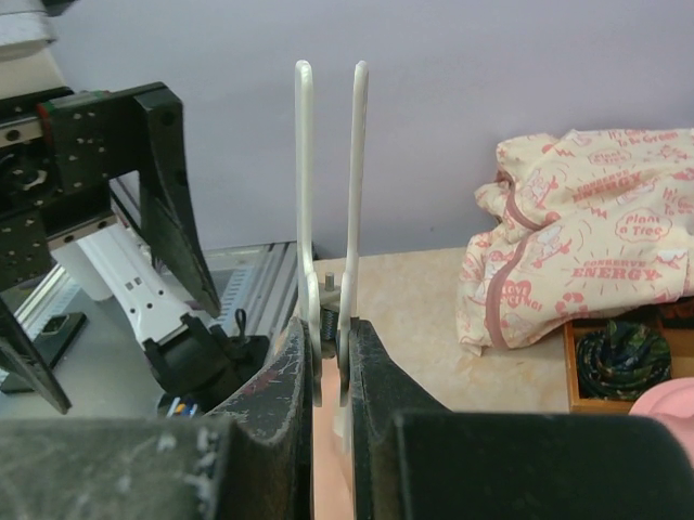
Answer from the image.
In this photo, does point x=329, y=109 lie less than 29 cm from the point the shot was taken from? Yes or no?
no
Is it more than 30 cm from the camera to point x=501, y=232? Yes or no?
yes
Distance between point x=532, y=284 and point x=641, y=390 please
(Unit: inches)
around 5.4 in
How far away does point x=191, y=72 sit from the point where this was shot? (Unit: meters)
around 0.646 m
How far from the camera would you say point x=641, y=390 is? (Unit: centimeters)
around 42.7 cm
